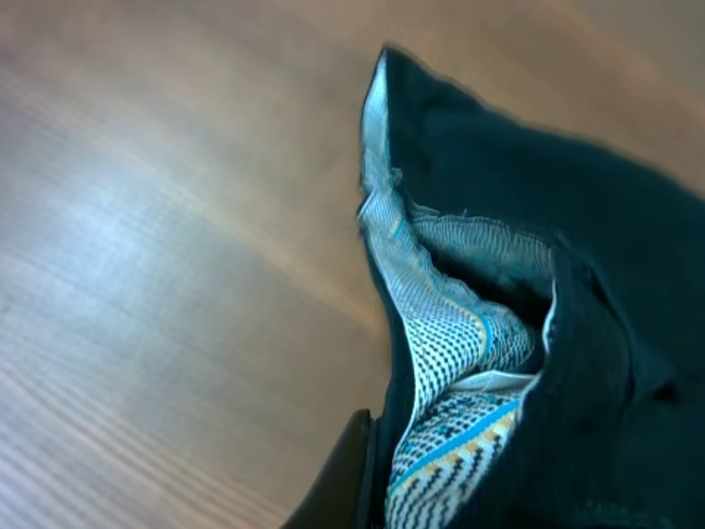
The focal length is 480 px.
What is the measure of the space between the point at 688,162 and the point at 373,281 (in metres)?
0.335

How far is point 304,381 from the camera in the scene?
30.1 centimetres

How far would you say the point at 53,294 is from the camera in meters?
0.288

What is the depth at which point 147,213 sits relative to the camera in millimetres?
311

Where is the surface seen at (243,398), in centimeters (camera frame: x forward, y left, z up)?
(29.2, 6.5, -8.0)

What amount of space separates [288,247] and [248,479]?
0.143 m

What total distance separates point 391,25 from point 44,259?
0.304 m

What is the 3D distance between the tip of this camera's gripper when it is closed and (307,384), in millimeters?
213

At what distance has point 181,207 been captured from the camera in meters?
0.316

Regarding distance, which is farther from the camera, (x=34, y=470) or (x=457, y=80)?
(x=457, y=80)

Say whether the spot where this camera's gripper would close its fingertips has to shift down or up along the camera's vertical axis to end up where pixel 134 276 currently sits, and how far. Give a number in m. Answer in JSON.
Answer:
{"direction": "up", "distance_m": 0.026}

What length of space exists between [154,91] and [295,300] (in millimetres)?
172

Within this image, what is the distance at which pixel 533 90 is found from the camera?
405 millimetres

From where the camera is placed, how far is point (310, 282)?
31.9 centimetres

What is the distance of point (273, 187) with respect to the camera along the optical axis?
1.092 ft

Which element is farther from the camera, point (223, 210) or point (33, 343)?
point (223, 210)

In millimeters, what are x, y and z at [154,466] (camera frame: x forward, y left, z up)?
(273, 109, -112)

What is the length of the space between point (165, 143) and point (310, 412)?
19.9 centimetres

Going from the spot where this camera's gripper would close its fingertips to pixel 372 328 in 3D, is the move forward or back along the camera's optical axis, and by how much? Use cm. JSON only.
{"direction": "forward", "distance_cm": 22.3}

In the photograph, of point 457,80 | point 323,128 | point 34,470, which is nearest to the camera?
point 34,470

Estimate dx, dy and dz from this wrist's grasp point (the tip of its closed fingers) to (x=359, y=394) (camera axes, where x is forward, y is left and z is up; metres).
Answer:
(0.211, 0.003, -0.049)

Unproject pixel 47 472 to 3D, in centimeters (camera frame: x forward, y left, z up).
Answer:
(26.4, 16.0, -11.0)

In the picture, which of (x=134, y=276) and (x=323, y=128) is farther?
(x=323, y=128)

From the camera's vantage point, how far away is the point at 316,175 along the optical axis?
13.45 inches

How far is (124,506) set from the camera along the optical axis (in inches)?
10.47

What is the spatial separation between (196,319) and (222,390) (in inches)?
1.80

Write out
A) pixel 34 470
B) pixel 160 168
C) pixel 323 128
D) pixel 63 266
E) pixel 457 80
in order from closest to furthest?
pixel 34 470 → pixel 63 266 → pixel 160 168 → pixel 323 128 → pixel 457 80
